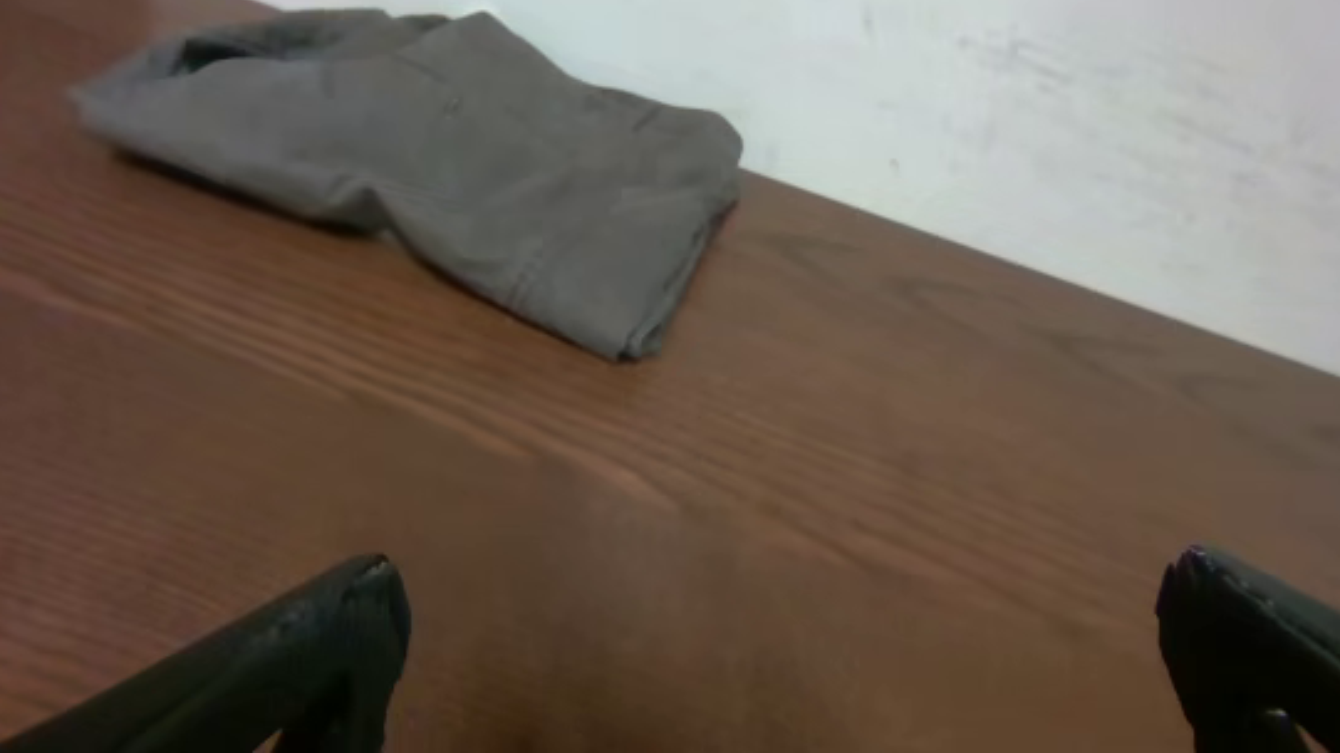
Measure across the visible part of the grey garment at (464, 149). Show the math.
Physical size ≈ 30.8 cm
Opposite edges: (193, 32), (700, 252)
Size in pixels = √((700 − 193)² + (252 − 32)²) = 553 px
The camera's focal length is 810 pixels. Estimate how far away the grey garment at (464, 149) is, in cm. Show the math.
Depth = focal length × physical size ÷ size in pixels = 810 × 30.8 ÷ 553 = 45.1 cm
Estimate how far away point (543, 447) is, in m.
0.324
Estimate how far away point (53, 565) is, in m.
0.230
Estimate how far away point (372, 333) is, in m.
0.349
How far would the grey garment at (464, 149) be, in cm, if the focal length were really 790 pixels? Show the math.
Depth = focal length × physical size ÷ size in pixels = 790 × 30.8 ÷ 553 = 44.0 cm
